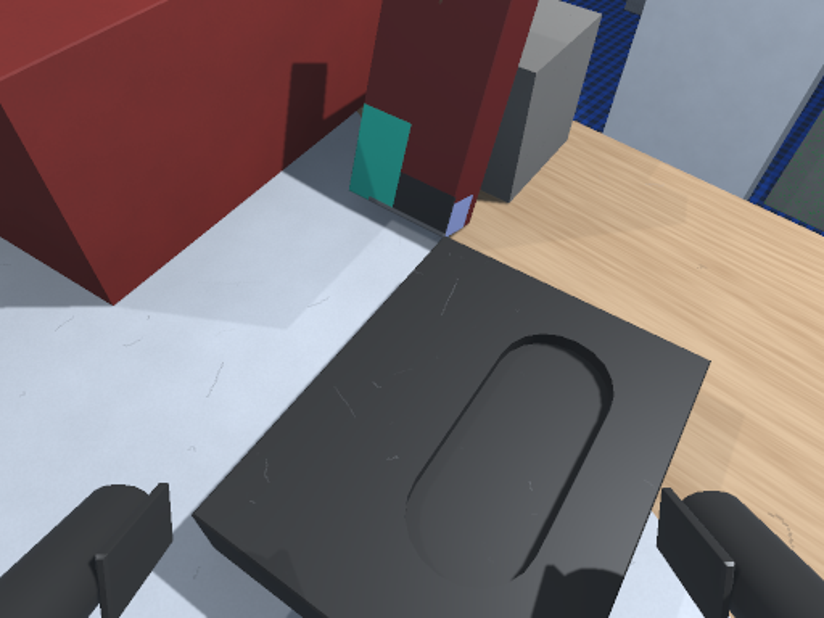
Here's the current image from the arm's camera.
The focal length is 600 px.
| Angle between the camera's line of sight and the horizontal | 51 deg |
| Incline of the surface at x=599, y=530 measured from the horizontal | 0 deg |
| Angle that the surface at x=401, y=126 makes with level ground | 71 deg |
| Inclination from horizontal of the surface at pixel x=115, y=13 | 2 deg |
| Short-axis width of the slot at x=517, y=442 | 3.1 cm |
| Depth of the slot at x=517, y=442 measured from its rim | 0.4 cm |
